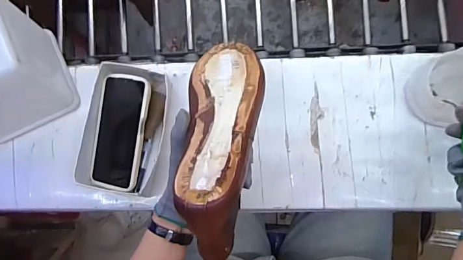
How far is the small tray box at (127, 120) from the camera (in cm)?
56.3
